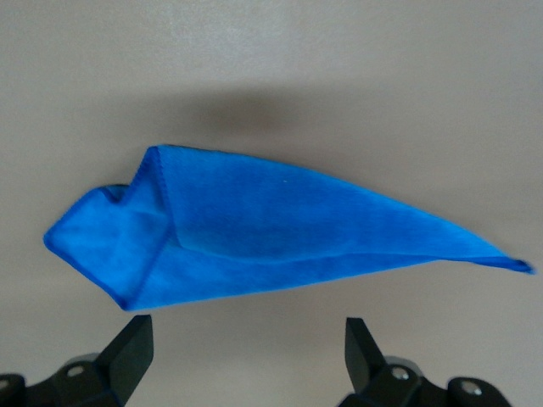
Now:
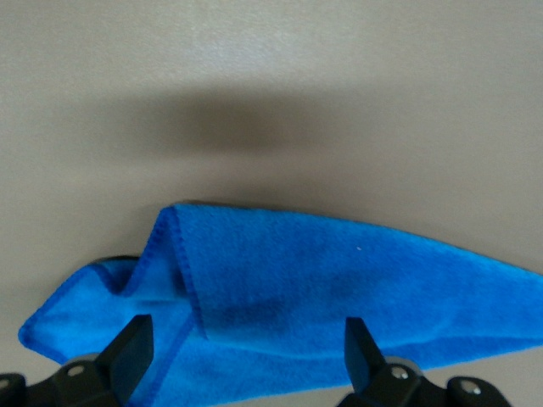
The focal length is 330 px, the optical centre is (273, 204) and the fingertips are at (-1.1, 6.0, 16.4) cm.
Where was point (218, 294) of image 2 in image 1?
[185, 205]
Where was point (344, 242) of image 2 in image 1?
[274, 176]
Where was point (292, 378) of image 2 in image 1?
[242, 282]
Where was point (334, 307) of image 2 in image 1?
[268, 223]
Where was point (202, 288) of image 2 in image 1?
[174, 201]
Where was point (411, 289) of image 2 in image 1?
[323, 213]
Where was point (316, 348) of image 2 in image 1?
[256, 253]
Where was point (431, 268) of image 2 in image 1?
[337, 198]
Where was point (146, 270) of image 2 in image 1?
[136, 188]
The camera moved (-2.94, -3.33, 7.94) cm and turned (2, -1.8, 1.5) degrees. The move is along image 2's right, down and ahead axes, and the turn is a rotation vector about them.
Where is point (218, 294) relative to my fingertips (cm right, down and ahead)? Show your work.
Same point in image 1: (185, 205)
Lens distortion: small
Without the rotation = (185, 205) rotated by (-2, 1.8, -1.5) degrees = (196, 219)
Shift in y = 219 - 294 = -75 px
Pixels from centre = 219 - 204 = 15 px
Depth = (focal length * move down - pixels from centre * move ahead) / shift = (330 * (-3.33) - 15 * 7.94) / (-75) = (-1098.9 - 119.1) / (-75) = -1218 / (-75) = 16.2 cm
Right of the camera = (x - centre x) * depth / focal length = (218 - 273) * 16.2 / 330 = -2.7 cm
Down from the camera = (y - centre y) * depth / focal length = (294 - 204) * 16.2 / 330 = 4.4 cm
Offset = (right, down, depth) - fingertips = (-2.7, 4.4, 16.2) - (-1.1, 6.0, 16.4) = (-1.6, -1.6, -0.2) cm
Would closing now pinch that exact spot? maybe
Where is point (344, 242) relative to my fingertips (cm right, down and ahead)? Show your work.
Same point in image 1: (274, 176)
Lens distortion: small
Without the rotation = (274, 176) rotated by (-2, 1.8, -1.5) degrees = (284, 187)
Shift in x = 284 - 344 = -60 px
Pixels from centre = 284 - 273 = 11 px
Depth = (focal length * move right - pixels from centre * move ahead) / shift = (330 * (-2.94) - 11 * 7.94) / (-60) = (-970.2 - 87.34) / (-60) = -1057.54 / (-60) = 17.6 cm
Right of the camera = (x - centre x) * depth / focal length = (344 - 273) * 17.6 / 330 = 3.8 cm
Down from the camera = (y - centre y) * depth / focal length = (242 - 204) * 17.6 / 330 = 2.0 cm
Offset = (right, down, depth) - fingertips = (3.8, 2.0, 17.6) - (-1.1, 6.0, 16.4) = (4.9, -4.0, 1.2) cm
Would closing now pinch that exact spot? no
